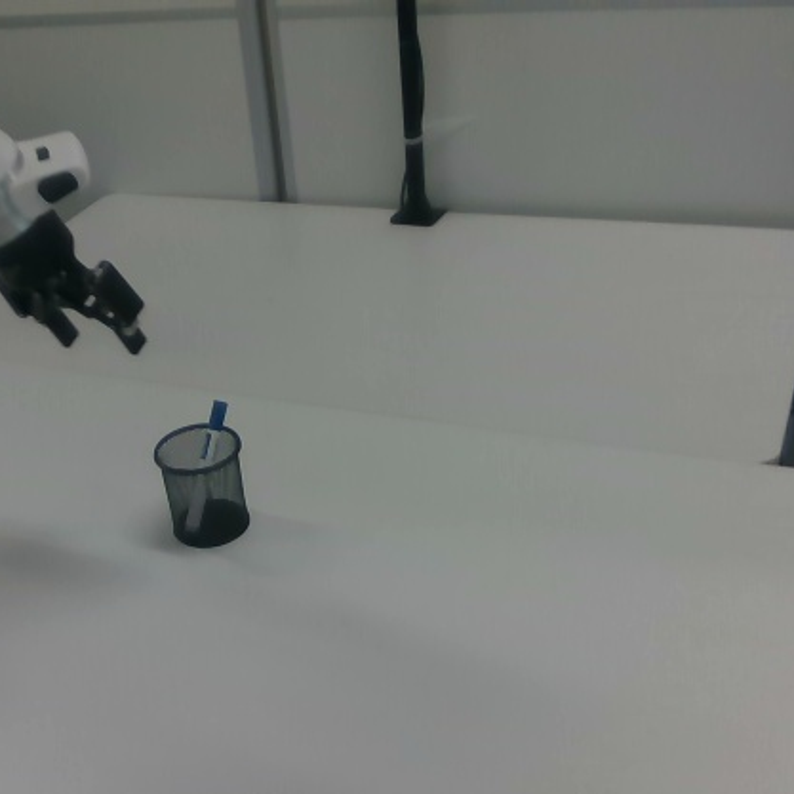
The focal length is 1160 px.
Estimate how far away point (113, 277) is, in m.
1.018
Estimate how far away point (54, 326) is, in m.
1.122
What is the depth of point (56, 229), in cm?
100.3
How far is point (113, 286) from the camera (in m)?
1.026
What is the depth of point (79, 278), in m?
1.025
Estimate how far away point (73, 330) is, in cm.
114.3
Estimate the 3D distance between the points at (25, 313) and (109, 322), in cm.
11.1
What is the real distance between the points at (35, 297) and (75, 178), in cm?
14.3
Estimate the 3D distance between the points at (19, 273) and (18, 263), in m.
0.011
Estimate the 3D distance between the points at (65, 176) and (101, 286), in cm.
10.2
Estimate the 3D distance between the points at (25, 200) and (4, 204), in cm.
1.8
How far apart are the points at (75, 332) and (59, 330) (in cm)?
2.1
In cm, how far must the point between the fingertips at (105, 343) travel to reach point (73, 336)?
4.4
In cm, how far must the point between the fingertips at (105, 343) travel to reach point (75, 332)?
4.5
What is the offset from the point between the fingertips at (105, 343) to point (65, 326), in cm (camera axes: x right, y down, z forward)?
-4.1, -1.8, 1.5
